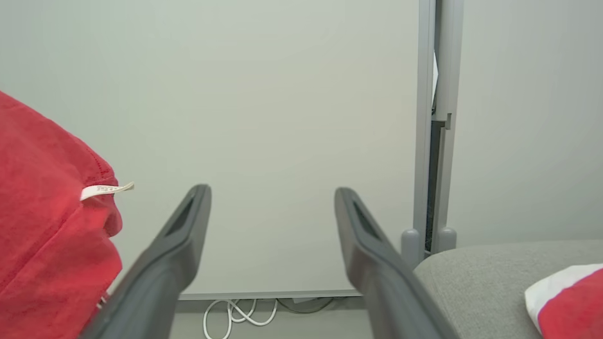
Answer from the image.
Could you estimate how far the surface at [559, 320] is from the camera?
Around 28.0 cm.
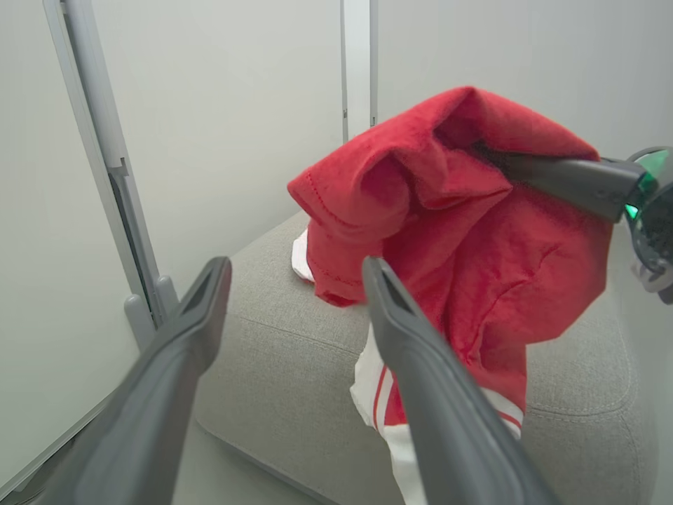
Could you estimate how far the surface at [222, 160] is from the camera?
Around 83.1 cm.
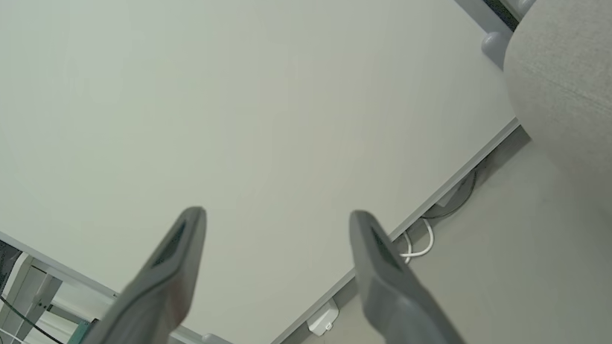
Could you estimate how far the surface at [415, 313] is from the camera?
Around 7.0 cm.
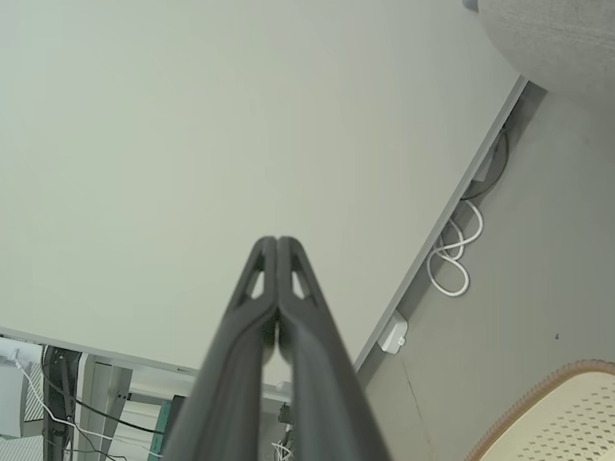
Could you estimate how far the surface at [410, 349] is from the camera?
Around 93.5 cm.
